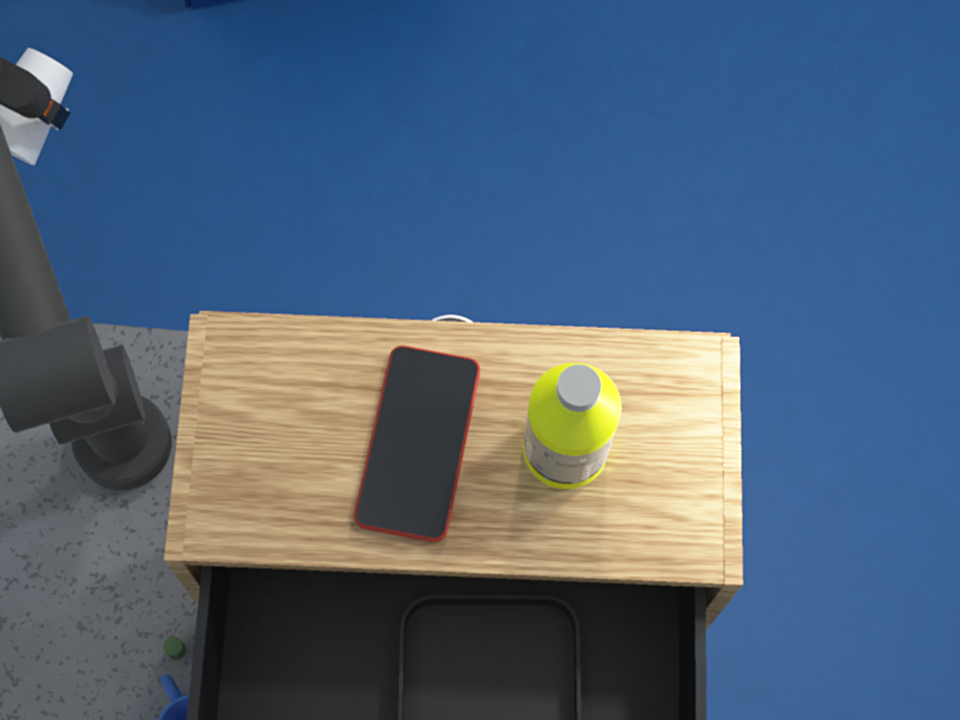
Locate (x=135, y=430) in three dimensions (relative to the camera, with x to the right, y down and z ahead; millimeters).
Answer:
(-370, 76, 1750)

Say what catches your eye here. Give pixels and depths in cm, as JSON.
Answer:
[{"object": "phone", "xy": [417, 444], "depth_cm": 124.1}, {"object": "cap", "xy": [174, 648], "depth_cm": 173.6}]

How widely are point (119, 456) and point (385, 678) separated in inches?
22.48

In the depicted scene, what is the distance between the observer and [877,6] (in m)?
3.097

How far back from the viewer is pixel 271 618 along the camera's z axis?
1.340 meters

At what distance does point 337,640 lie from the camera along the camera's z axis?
4.379 ft

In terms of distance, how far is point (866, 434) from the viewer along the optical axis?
280.8 cm

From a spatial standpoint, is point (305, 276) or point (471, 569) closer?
point (471, 569)

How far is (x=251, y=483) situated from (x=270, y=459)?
2.3 cm

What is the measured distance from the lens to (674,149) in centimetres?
298.8

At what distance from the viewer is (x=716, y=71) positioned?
3044 millimetres

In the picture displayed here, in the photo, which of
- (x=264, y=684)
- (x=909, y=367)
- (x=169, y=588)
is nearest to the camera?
(x=264, y=684)

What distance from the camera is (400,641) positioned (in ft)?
4.283

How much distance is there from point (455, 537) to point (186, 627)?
0.643 metres

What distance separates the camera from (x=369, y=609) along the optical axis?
1344 millimetres

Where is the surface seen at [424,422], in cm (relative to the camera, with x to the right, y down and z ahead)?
(-4.2, 4.8, 124.7)

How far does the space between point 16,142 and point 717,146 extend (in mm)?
1522

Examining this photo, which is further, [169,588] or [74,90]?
[74,90]
